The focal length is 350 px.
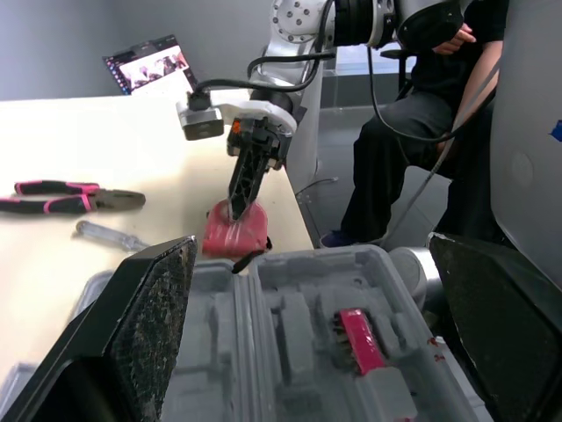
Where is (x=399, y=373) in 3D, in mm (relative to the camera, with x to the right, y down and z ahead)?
(71, 101, 213)

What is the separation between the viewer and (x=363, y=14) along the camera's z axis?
12.18 inches

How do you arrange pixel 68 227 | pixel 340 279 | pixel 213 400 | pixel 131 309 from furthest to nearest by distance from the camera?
pixel 68 227 → pixel 340 279 → pixel 213 400 → pixel 131 309

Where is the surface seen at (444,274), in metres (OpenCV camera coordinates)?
(0.046, 0.018, 0.098)

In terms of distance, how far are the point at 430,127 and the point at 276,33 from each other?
2.274 ft

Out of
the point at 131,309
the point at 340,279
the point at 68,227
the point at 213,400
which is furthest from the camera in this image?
the point at 68,227

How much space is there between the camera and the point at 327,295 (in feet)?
0.876

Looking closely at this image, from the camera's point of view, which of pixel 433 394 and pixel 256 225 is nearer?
pixel 433 394

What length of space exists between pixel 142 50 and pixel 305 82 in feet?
2.652

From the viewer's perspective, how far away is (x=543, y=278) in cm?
6.9

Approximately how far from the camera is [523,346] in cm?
6.6

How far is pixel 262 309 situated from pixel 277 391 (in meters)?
0.058

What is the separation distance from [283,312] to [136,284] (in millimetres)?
199

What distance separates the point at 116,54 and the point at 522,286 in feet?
3.327

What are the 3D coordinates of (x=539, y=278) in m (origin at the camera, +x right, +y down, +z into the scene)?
(0.051, 0.014, 0.069)

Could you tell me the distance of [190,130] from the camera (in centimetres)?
30.0

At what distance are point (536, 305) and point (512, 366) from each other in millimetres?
15

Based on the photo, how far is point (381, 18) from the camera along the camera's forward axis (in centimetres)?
30.6

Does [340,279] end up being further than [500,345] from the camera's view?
Yes

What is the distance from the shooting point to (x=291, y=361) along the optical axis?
226 mm

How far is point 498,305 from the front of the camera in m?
0.073

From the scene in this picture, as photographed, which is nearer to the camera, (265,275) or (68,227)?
(265,275)

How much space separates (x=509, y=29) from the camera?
0.650 ft
